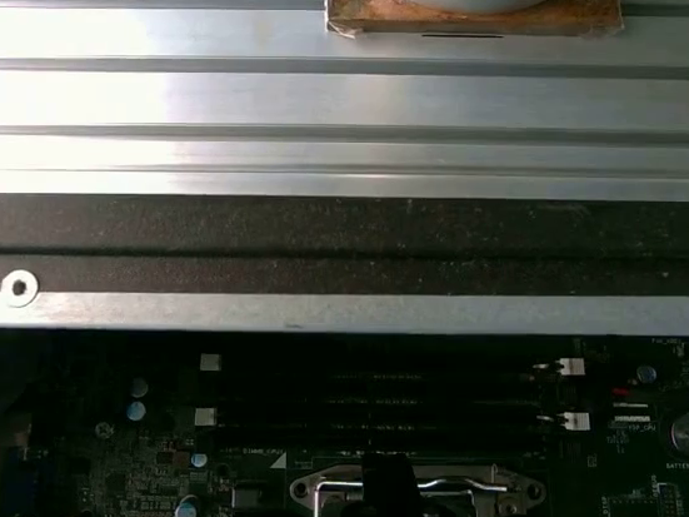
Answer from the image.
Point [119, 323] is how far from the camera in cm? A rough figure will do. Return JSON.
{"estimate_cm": 7}
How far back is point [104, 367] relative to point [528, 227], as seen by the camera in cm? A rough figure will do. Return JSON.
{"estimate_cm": 14}
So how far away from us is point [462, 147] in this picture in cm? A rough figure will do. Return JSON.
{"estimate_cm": 26}
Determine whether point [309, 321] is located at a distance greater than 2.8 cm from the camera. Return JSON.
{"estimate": true}
